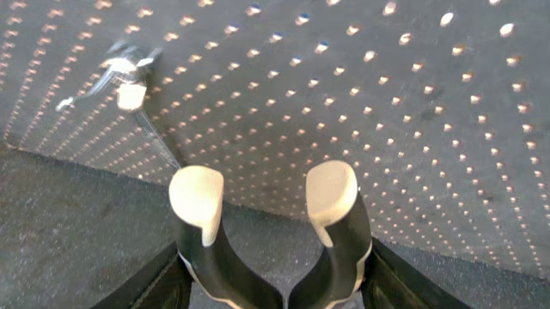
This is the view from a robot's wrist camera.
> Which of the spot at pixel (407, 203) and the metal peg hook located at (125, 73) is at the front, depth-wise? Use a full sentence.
Between the spot at pixel (407, 203) and the metal peg hook located at (125, 73), the one closer to the camera is the metal peg hook located at (125, 73).
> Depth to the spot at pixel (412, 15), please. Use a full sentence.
From the viewpoint of this photo, the spot at pixel (412, 15) is 5.0 inches away.
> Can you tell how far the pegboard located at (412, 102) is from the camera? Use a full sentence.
The pegboard located at (412, 102) has a depth from the camera of 6.6 inches.
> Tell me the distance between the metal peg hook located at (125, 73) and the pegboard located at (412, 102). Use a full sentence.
The distance separating the metal peg hook located at (125, 73) and the pegboard located at (412, 102) is roughly 7.2 inches.
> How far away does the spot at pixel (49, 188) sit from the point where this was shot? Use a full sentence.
The camera is separated from the spot at pixel (49, 188) by 14.6 inches.
